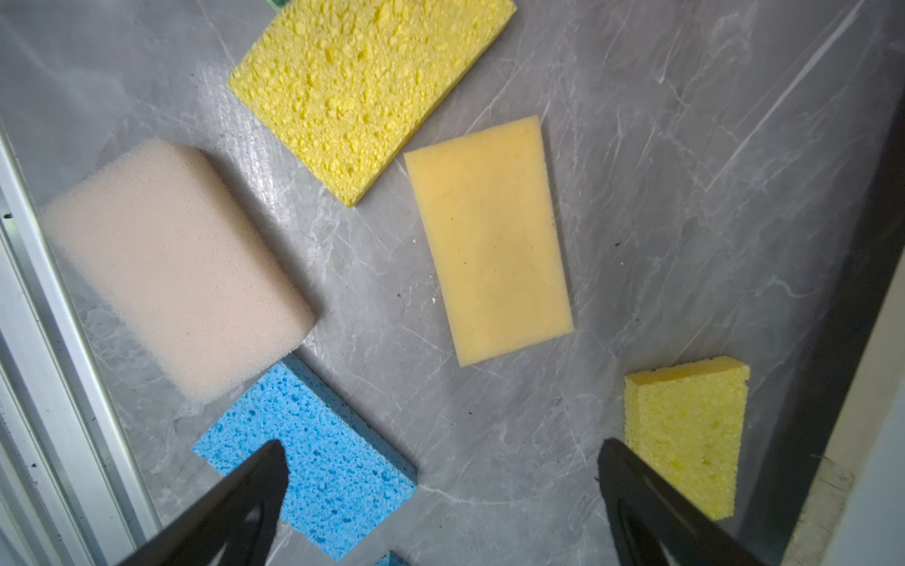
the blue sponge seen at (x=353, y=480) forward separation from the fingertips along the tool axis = 6.5 cm
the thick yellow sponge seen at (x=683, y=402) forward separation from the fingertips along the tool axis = 9.7 cm
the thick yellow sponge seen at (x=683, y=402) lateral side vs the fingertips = Right
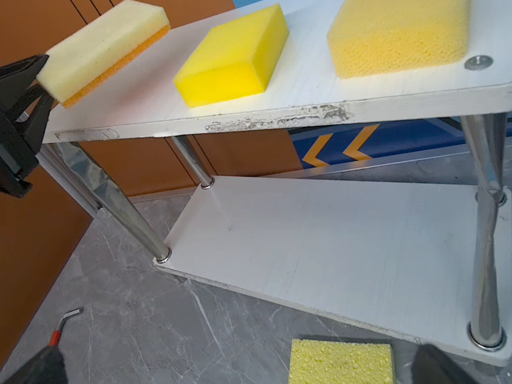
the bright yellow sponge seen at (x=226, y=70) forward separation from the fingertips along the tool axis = 19.3 cm
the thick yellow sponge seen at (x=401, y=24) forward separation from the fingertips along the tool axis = 13.5 cm
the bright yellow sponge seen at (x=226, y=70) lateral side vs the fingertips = Left
